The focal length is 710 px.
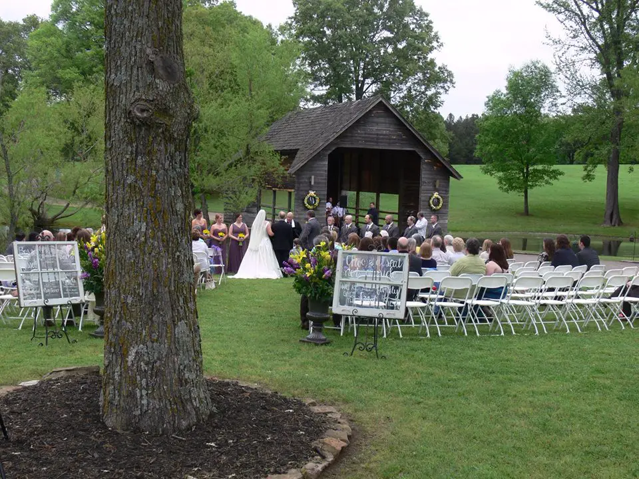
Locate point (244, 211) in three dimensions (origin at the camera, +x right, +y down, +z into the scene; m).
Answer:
(-3.27, -1.24, 30.97)

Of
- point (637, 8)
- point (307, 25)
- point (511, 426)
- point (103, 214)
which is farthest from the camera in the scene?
point (307, 25)

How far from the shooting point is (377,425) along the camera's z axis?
645 cm

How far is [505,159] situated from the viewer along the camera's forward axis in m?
50.8

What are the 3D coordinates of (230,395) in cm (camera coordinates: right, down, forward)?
(-84, 147, 667)

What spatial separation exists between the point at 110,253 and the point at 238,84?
23.5m

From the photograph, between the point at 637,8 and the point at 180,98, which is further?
the point at 637,8

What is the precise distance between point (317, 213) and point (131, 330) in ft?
68.4

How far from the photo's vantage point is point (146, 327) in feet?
18.4

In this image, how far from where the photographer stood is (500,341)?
10.1 meters

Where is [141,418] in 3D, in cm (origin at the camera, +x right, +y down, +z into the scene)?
(-141, 141, 561)

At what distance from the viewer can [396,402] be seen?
7.09 meters

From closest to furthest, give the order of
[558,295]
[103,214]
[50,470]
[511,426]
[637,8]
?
1. [50,470]
2. [511,426]
3. [558,295]
4. [103,214]
5. [637,8]

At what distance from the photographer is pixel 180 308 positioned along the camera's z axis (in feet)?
18.8

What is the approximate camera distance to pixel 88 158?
88.0 feet

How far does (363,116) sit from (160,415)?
22.5m

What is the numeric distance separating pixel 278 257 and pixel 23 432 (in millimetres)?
13067

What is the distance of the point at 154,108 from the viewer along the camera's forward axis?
218 inches

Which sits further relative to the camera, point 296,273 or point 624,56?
point 624,56

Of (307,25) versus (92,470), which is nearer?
(92,470)

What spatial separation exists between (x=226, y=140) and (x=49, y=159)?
20.5 feet

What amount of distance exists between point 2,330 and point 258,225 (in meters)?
8.23

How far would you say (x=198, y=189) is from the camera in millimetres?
25938
